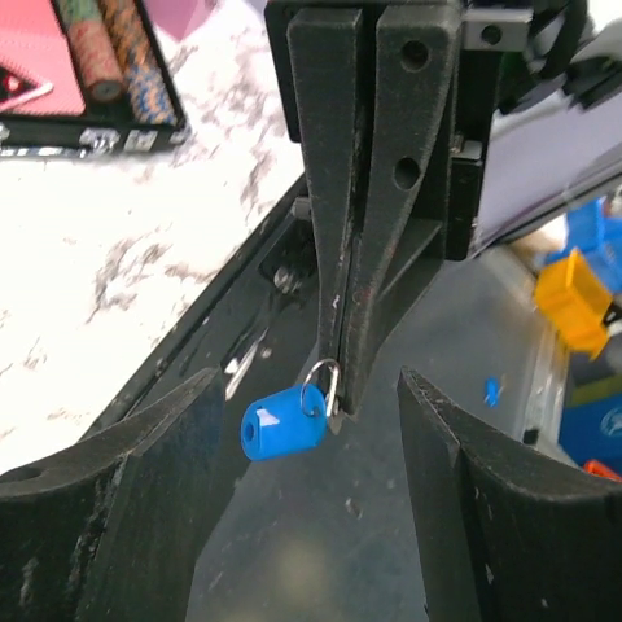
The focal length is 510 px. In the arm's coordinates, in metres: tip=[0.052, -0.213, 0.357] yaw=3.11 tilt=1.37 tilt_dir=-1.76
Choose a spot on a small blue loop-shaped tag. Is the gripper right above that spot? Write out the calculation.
Small blue loop-shaped tag: at (284, 424)
Spot straight below the gripper: (249, 407)
Gap right in the picture ≈ 0.008 m
Gap up in the picture ≈ -0.007 m
Picture right, in the arm's axes = (cos(yaw), sin(yaw)) = (cos(3.11), sin(3.11)) = (-1.000, 0.032)
Picture up, in the arm's axes = (-sin(yaw), cos(yaw)) = (-0.032, -1.000)
Move = gap right · picture right + gap up · picture up = 0.008 · (-1.000, 0.032) + (-0.007) · (-0.032, -1.000) = (-0.008, 0.007) m
Target = tip + move = (0.052, -0.213) + (-0.008, 0.007) = (0.044, -0.206) m
Length of the move = √((-0.008)² + 0.007²) = 0.011 m
Lined up (within 0.02 m)? 0.011 < 0.02, so yes
